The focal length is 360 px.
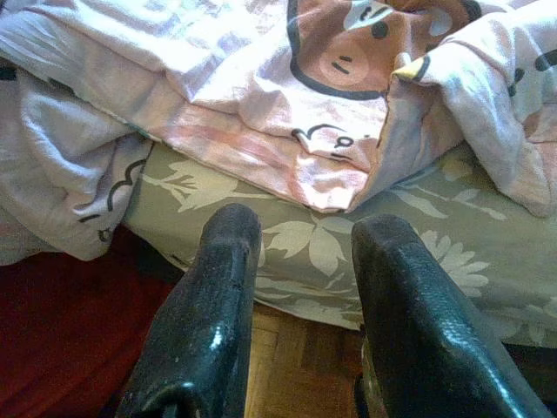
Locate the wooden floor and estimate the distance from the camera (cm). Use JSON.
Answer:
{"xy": [296, 356], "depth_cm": 66.1}

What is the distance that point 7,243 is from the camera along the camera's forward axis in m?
0.31

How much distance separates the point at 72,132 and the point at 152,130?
6.0 centimetres

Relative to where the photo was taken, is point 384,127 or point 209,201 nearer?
point 384,127

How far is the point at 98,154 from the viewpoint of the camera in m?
0.29

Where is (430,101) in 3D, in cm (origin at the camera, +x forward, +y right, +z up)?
(22.6, 10.0, 7.0)

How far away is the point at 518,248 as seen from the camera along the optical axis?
0.924ft

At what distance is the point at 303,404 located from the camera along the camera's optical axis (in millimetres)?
628

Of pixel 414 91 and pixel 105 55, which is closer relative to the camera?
pixel 414 91

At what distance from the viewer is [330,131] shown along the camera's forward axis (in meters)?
0.30

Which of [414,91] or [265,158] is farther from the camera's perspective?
[265,158]

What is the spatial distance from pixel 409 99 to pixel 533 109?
0.10 m

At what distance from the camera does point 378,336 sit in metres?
0.08

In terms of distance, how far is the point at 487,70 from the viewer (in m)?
0.22

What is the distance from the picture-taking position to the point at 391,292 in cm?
7.0

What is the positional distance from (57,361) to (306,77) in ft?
1.69

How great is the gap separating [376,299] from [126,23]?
11.45 inches

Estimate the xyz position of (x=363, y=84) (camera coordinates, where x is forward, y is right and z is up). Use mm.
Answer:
(314, 78, 112)
